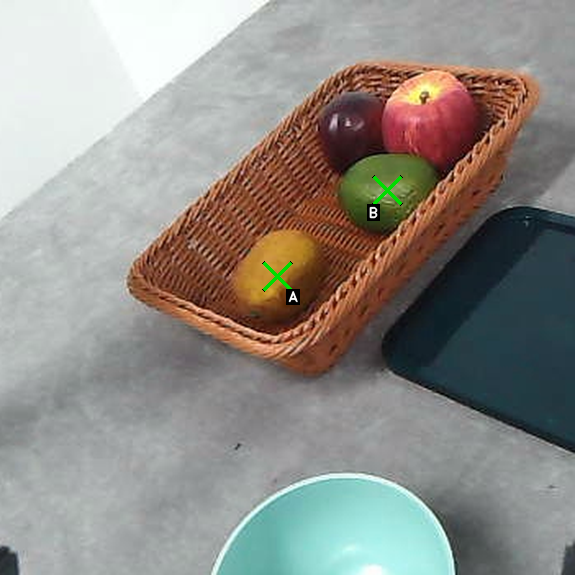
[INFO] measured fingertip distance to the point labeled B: 0.429 m
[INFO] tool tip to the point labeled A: 0.396 m
